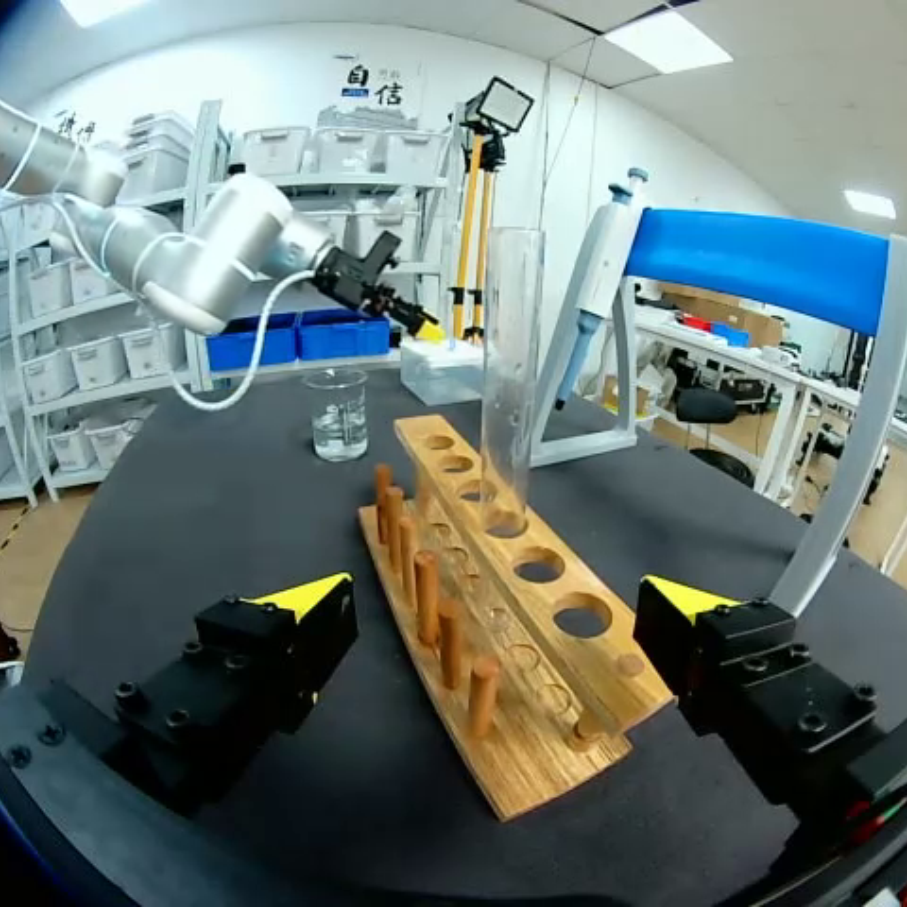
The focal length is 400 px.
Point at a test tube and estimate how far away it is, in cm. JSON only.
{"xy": [514, 250], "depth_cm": 13.0}
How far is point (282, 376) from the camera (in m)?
1.85
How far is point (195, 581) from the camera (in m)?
0.21
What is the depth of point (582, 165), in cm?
235.4
